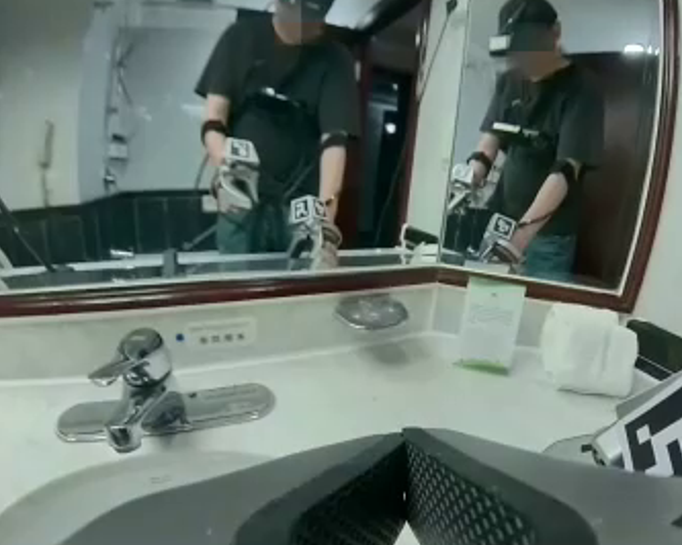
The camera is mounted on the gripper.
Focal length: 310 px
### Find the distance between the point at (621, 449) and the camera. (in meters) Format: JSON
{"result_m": 0.119}

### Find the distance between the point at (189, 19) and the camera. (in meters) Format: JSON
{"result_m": 1.753}

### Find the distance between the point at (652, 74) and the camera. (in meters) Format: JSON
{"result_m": 0.311}

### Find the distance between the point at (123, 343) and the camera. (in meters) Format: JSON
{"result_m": 0.295}

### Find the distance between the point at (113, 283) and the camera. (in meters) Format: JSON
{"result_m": 0.372}

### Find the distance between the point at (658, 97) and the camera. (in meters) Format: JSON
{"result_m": 0.312}

